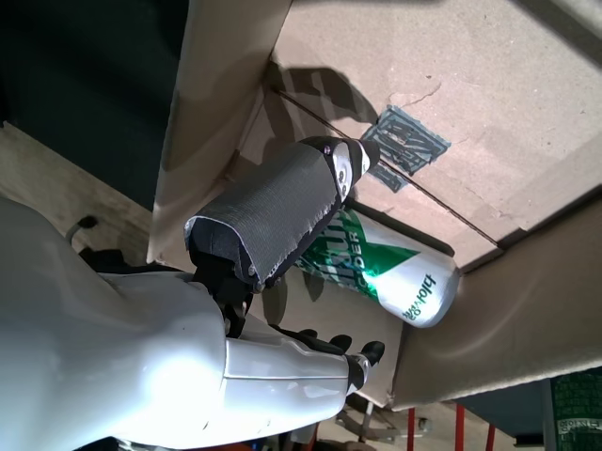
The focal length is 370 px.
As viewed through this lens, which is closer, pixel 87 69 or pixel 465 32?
pixel 465 32

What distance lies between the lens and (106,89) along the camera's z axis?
0.259m

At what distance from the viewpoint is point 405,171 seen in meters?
0.217

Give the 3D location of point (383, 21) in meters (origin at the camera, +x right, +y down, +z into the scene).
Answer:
(0.036, -0.095, 0.169)

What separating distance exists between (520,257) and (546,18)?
0.127 metres

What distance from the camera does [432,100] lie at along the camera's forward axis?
0.604 feet

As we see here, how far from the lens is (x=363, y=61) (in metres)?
0.184

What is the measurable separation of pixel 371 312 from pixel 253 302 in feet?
0.306

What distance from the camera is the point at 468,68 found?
16.9 centimetres

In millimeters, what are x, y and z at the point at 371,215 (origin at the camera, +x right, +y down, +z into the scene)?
(45, -9, 249)

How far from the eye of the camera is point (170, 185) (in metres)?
0.173

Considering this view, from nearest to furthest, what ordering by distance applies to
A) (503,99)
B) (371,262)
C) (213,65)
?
1. (213,65)
2. (503,99)
3. (371,262)

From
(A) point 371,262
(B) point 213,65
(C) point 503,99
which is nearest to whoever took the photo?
(B) point 213,65

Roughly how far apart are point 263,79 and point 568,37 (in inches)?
5.62

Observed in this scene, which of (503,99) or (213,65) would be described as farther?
(503,99)

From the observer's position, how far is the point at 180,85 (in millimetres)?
126

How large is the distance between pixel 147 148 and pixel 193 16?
0.198 metres

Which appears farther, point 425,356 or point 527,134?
point 425,356

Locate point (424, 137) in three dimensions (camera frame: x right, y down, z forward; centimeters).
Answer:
(6.5, -4.9, 19.9)

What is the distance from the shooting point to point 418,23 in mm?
164

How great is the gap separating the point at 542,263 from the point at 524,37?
116mm

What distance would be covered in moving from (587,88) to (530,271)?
0.319 ft

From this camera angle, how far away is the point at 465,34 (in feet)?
0.526
